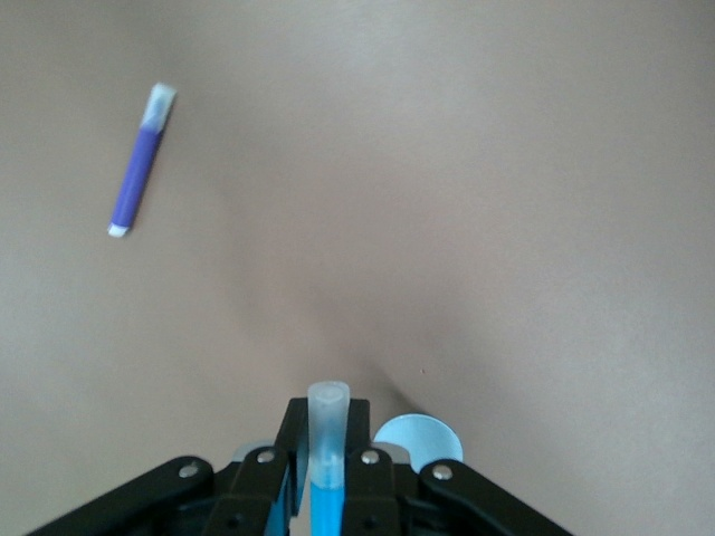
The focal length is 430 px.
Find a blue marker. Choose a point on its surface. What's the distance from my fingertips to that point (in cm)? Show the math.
Where the fingertips would meet: pixel (331, 427), depth ~ 16.4 cm
Blue marker: pixel (162, 95), depth ~ 35.2 cm
Forward = object depth - fingertip depth = 35.2 - 16.4 = 18.8 cm
Right of the fingertips ~ -15.1 cm
Down from the fingertips ~ -20.3 cm
Straight-line distance = sqrt(forward**2 + right**2 + down**2) = sqrt(18.8**2 + (-15.1)**2 + (-20.3)**2) = 31.5 cm
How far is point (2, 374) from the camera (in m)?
0.434
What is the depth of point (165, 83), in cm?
35.3
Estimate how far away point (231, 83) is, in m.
0.347
